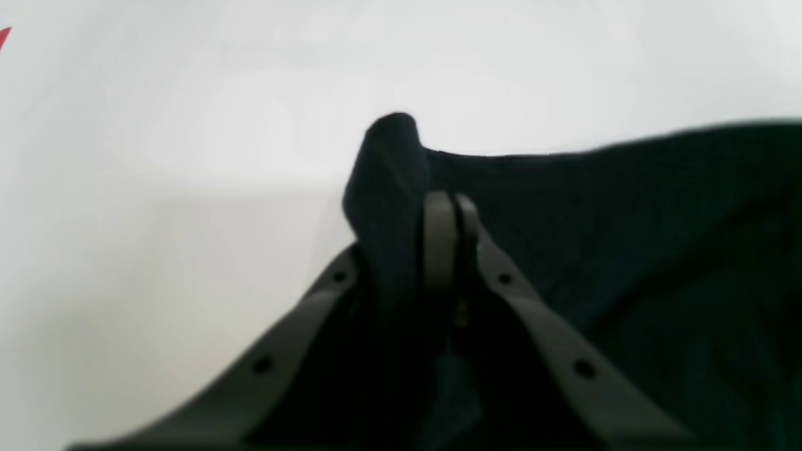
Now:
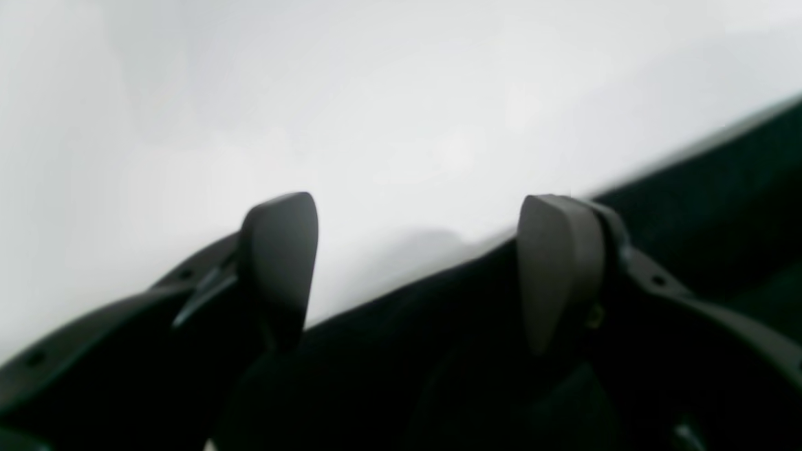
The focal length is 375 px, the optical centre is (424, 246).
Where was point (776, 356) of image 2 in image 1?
on the gripper
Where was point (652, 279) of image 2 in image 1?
on the gripper
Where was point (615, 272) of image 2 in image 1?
on the gripper
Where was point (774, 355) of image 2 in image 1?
on the gripper
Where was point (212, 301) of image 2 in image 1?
on the gripper
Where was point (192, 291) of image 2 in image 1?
on the gripper
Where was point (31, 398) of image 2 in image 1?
on the gripper
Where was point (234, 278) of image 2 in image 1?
on the gripper
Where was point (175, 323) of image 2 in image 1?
on the gripper
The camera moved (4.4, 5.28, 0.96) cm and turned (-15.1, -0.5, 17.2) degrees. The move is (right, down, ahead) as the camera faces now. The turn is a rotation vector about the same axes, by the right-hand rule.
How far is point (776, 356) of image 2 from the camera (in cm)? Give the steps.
In image 1: it moves with the camera, so can't triangulate
Depth by eye ≈ 5.4 cm
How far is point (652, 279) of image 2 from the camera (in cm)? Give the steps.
In image 1: it moves with the camera, so can't triangulate
Depth by eye ≈ 7.5 cm
